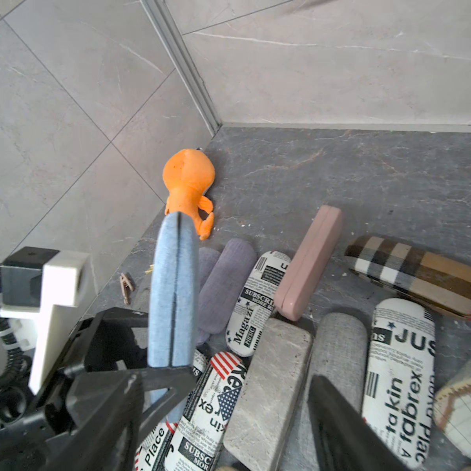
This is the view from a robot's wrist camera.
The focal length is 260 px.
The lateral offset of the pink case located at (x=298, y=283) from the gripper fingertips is 9 centimeters right.
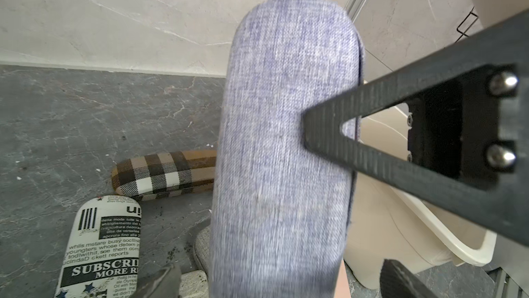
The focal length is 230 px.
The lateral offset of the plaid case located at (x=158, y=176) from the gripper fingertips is 16 centimeters left.
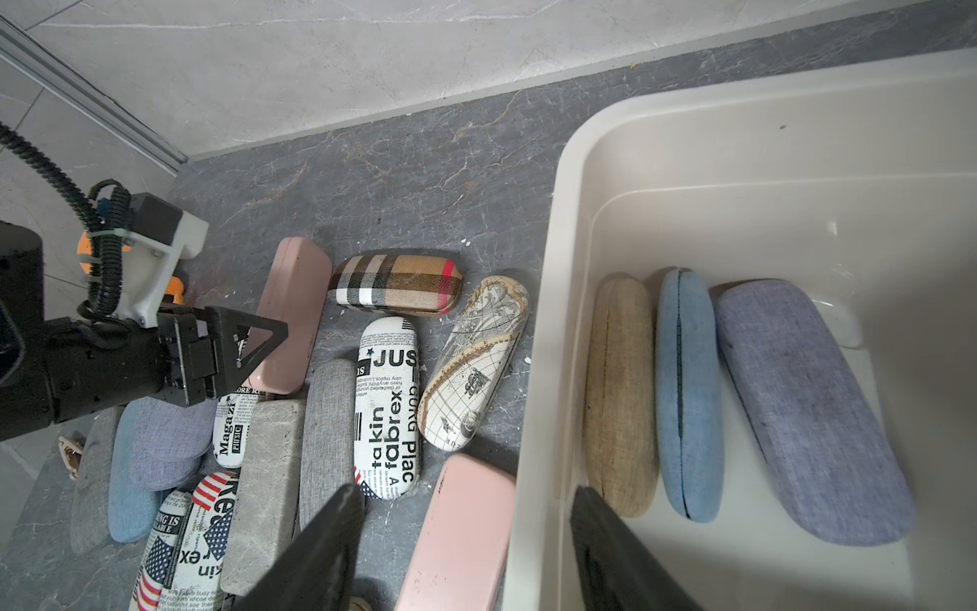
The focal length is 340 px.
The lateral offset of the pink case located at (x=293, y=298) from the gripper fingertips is 20 centimeters left.
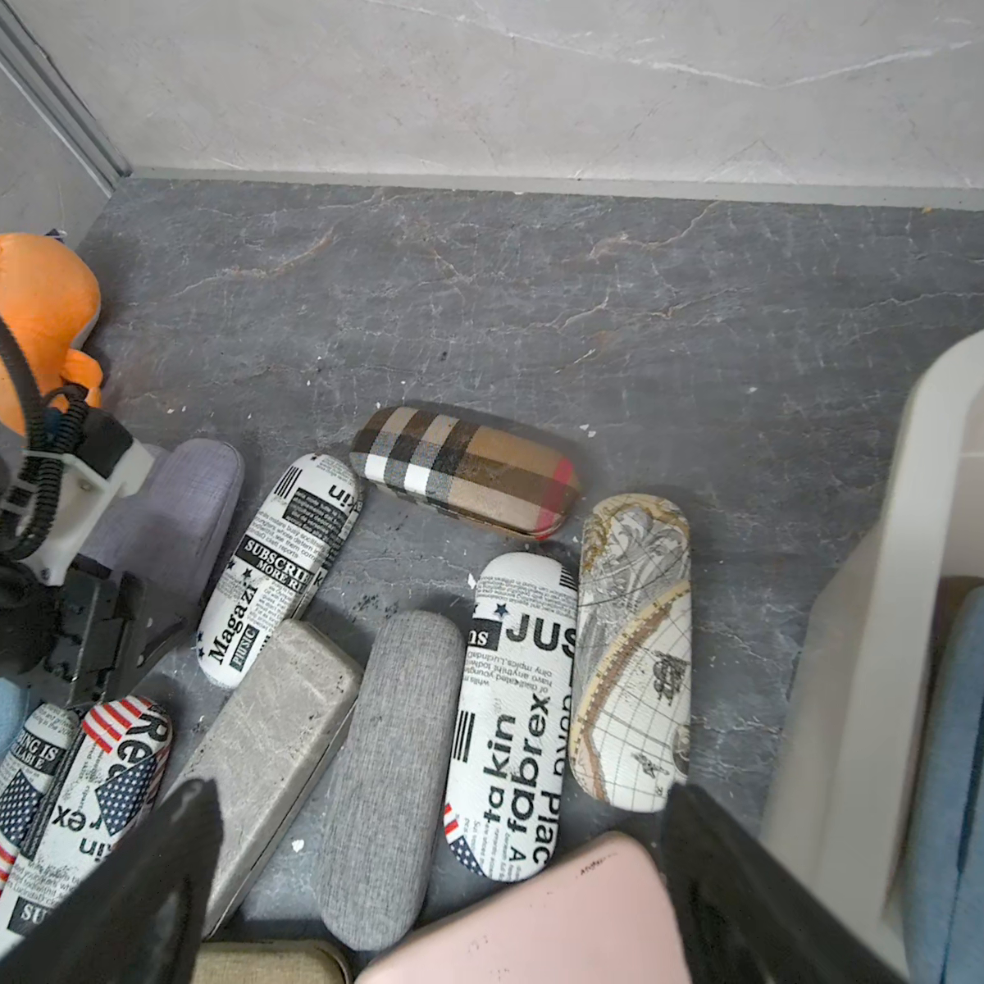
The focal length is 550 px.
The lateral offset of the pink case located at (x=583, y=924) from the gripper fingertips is 6 centimeters right.
